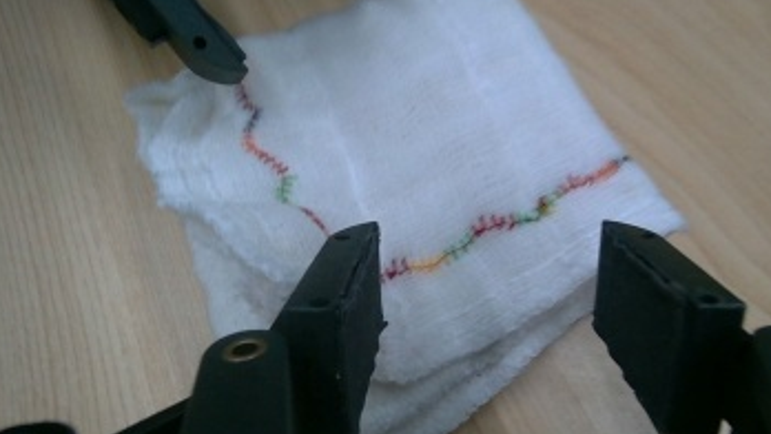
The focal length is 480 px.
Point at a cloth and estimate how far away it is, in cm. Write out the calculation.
Position in the image: (408, 120)
Endpoints: (212, 314), (579, 90)
Span in pixels = sqrt((579 - 212)^2 + (314 - 90)^2) = 430 px
Actual span: about 13.3 cm
Depth = focal length * actual span / span in pixels = 480 * 13.3 / 430 = 14.8 cm
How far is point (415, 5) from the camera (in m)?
0.17
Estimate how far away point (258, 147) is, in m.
0.15
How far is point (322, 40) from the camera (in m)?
0.17
